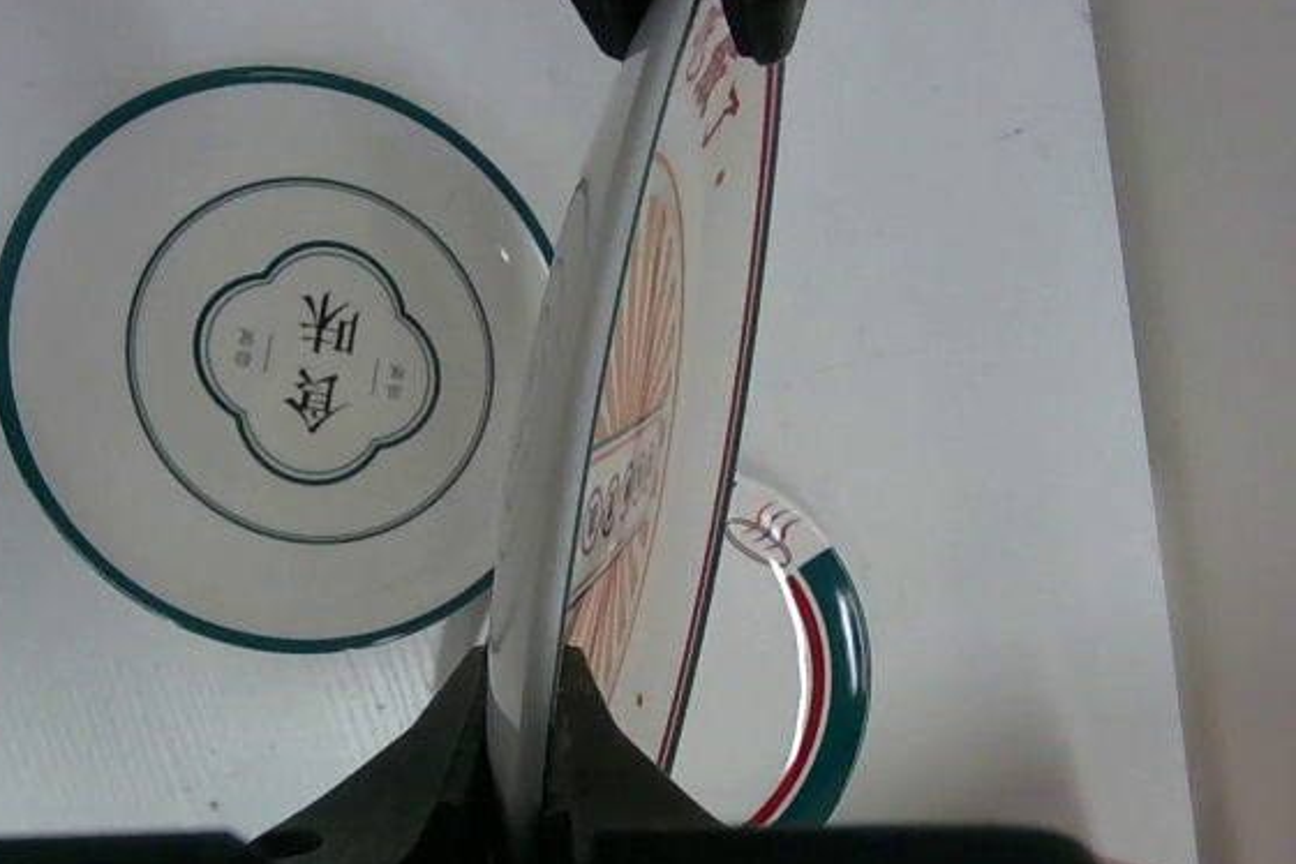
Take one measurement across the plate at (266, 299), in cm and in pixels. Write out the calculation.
Real size ≈ 18.0 cm
Opposite edges: (205, 633), (309, 72)
Apparent size = √((309 - 205)² + (633 - 72)²) = 571 px
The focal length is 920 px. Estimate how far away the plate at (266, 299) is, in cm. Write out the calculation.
Distance = focal length · real size / apparent size = 920 · 18.0 / 571 = 29.0 cm
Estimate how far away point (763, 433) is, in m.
0.372
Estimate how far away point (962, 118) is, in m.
0.408
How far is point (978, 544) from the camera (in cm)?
42.9
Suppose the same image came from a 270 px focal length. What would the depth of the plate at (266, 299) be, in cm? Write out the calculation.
Distance = focal length · real size / apparent size = 270 · 18.0 / 571 = 8.5 cm
